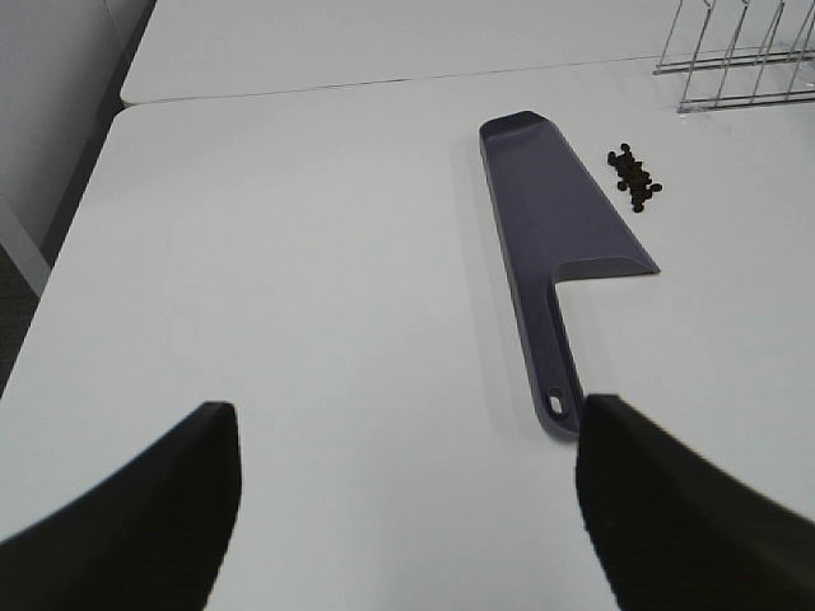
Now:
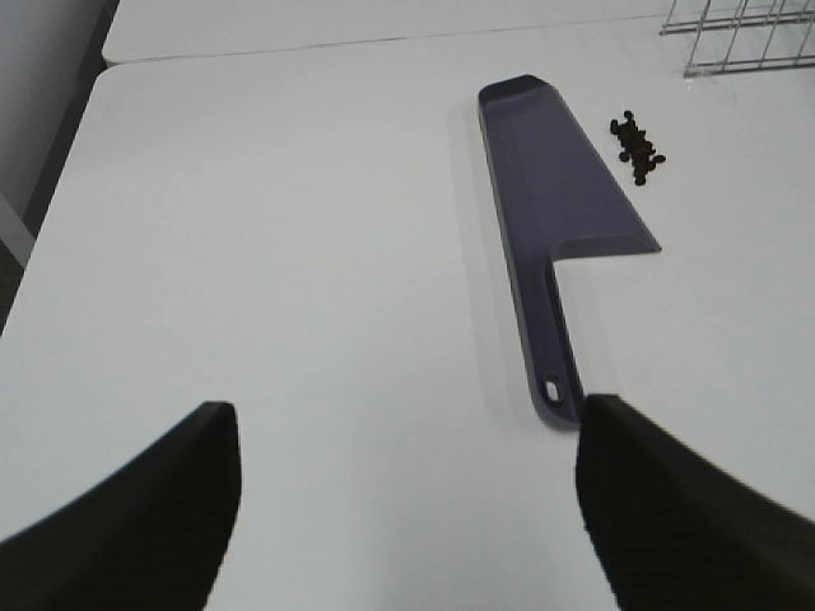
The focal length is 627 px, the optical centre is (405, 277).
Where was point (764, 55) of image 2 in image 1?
[755, 91]
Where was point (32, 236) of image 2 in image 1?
[48, 265]
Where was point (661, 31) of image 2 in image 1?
[655, 70]
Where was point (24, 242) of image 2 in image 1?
[41, 271]
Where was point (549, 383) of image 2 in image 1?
[553, 397]
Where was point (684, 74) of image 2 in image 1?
[678, 109]
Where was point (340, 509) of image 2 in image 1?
[345, 521]
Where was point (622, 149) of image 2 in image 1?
[619, 179]
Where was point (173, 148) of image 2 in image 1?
[187, 179]
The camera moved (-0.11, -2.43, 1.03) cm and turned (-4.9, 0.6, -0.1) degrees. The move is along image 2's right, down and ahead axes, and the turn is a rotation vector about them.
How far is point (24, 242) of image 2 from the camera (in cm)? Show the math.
Match in image 1: (41, 271)
Lens distortion: small
Corrected for the turn = (41, 271) rotated by (4.9, -0.6, 0.1) degrees = (31, 216)
Parallax in y = 216 - 242 = -26 px
Pixels from centre = 216 - 277 = -61 px
Depth = (focal length * move down - pixels from centre * move ahead) / parallax = (627 * (-2.43) - (-61) * 1.03) / (-26) = (-1523.61 - (-62.83)) / (-26) = -1460.78 / (-26) = 56.2 cm
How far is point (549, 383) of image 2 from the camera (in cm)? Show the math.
Match in image 1: (553, 397)
Lens distortion: small
Corrected for the turn = (553, 397) rotated by (4.9, -0.6, 0.1) degrees = (544, 342)
Parallax in y = 342 - 383 = -41 px
Pixels from centre = 342 - 277 = 65 px
Depth = (focal length * move down - pixels from centre * move ahead) / parallax = (627 * (-2.43) - 65 * 1.03) / (-41) = (-1523.61 - 66.95) / (-41) = -1590.56 / (-41) = 38.8 cm
